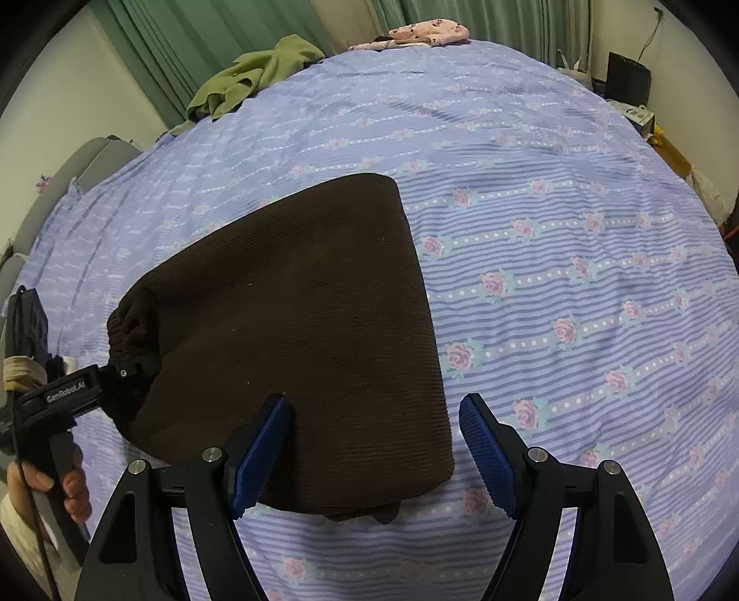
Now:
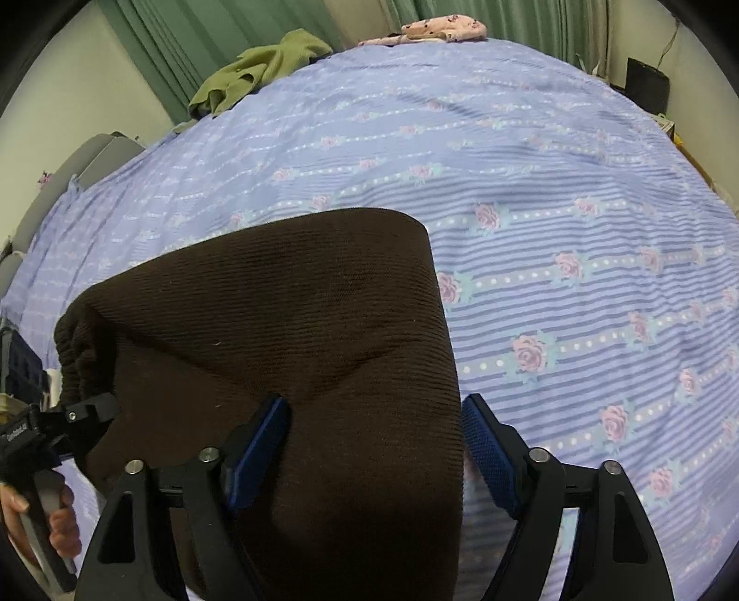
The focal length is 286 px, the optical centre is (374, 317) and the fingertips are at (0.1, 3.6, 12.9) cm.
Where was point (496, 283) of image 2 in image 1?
[468, 241]
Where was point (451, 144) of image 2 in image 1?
[434, 144]
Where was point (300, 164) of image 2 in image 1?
[314, 161]
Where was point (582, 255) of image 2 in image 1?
[533, 220]
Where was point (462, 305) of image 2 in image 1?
[444, 256]
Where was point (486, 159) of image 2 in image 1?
[461, 155]
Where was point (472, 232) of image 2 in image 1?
[450, 208]
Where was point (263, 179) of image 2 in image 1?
[283, 173]
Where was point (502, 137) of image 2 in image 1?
[475, 137]
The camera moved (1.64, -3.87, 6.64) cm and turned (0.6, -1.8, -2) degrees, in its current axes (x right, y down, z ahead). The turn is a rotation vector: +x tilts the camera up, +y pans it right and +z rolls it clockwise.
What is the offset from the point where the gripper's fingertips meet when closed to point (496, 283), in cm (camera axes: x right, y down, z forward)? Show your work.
Match in image 1: (468, 241)
Lens distortion: too large to triangulate
Depth ~ 15.2 cm
Right of the camera ~ 7.0 cm
Down from the camera ~ -1.9 cm
Offset = (right, down, depth) - fingertips = (7.0, -1.9, 15.2) - (0.1, 3.6, 12.9) = (6.9, -5.5, 2.3) cm
If I closed now, would that point be between the fingertips? no
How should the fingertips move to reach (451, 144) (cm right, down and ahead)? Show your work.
Match in image 1: (434, 144)
Lens distortion: too large to triangulate
Depth ~ 22.3 cm
Right of the camera ~ 7.2 cm
Down from the camera ~ -16.1 cm
Offset = (right, down, depth) - fingertips = (7.2, -16.1, 22.3) - (0.1, 3.6, 12.9) = (7.1, -19.7, 9.4) cm
If I closed now, would that point be between the fingertips? no
